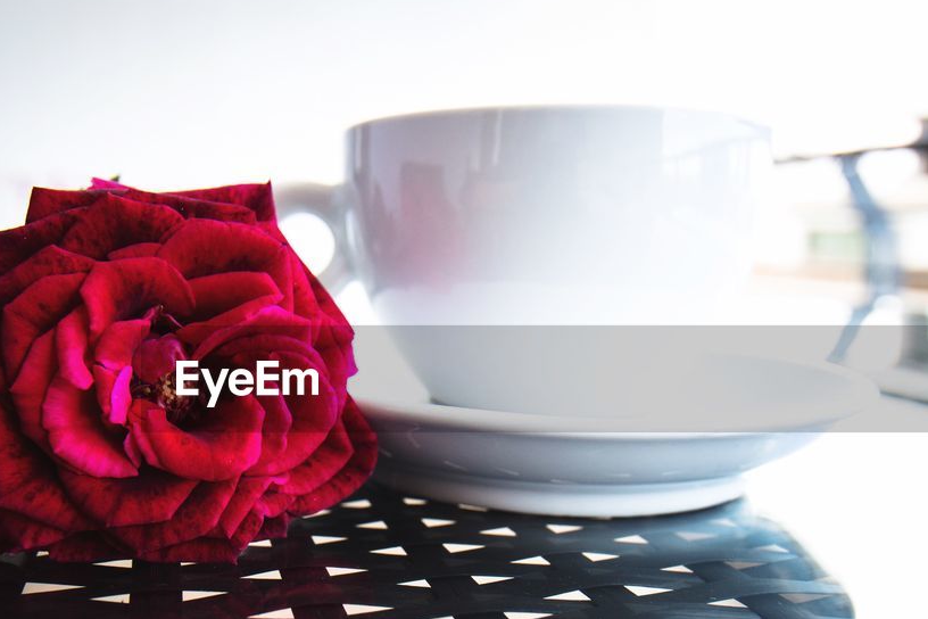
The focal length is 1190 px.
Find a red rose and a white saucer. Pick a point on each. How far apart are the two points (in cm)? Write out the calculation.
Red rose: pixel (110, 379), depth ≈ 22.9 cm
White saucer: pixel (613, 444), depth ≈ 26.0 cm
Difference in the image plane ≈ 10.4 cm
Depth difference = 26.0 − 22.9 = 3.1 cm
Straight-line distance = √(difference in the image plane² + depth difference²) = √(10.4² + 3.1²) = 10.9 cm
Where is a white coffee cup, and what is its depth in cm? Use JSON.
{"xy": [536, 229], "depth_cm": 30.8}
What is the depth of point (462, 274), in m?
0.323
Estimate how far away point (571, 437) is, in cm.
25.9
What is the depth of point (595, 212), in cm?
30.3
